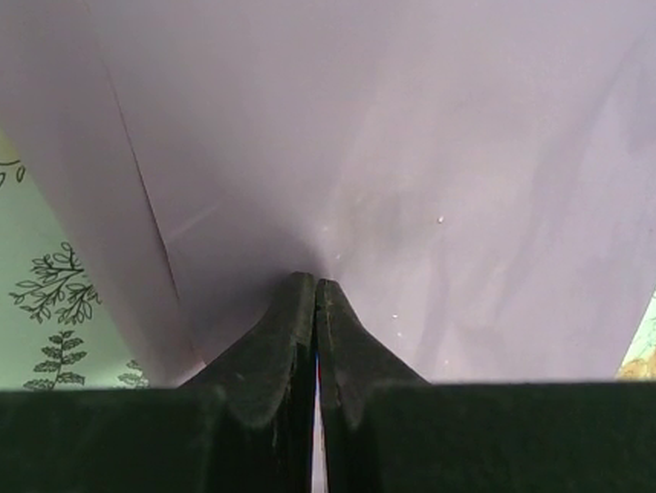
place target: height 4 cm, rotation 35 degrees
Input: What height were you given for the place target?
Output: The place target's height is 4 cm.
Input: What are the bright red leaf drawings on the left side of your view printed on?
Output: They're black, on a pale green surface.
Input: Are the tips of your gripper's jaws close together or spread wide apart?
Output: Close together.
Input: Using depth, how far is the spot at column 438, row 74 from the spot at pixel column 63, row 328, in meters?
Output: 0.102m
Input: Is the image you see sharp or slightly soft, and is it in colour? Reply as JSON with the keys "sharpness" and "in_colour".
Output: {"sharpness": "slightly soft", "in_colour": true}
